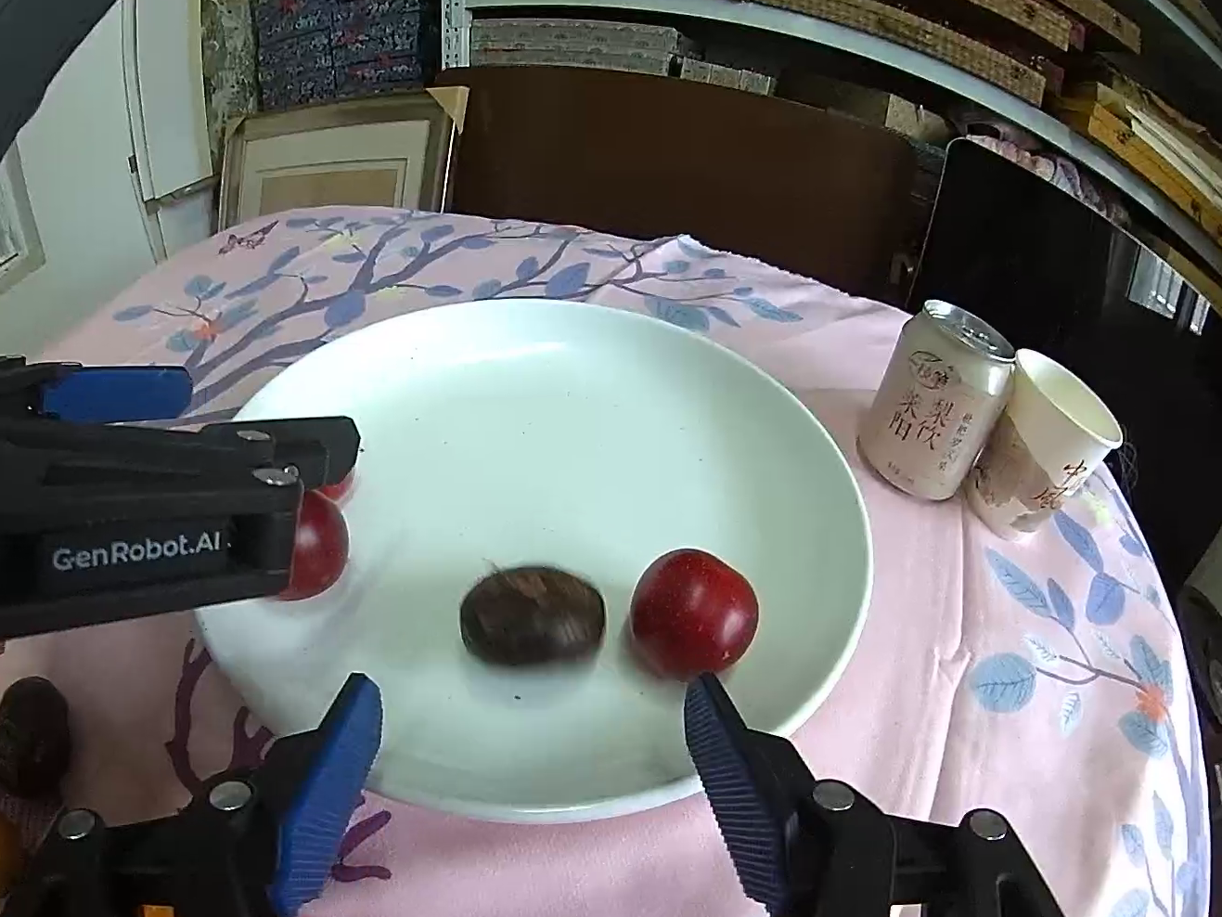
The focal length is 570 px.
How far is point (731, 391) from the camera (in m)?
0.254
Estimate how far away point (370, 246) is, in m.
0.417
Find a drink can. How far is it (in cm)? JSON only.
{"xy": [941, 396], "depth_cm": 20.6}
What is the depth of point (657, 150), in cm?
80.7
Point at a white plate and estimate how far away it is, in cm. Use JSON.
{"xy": [590, 443], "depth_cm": 25.2}
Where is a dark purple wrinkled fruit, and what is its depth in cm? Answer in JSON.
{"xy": [523, 614], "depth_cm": 16.1}
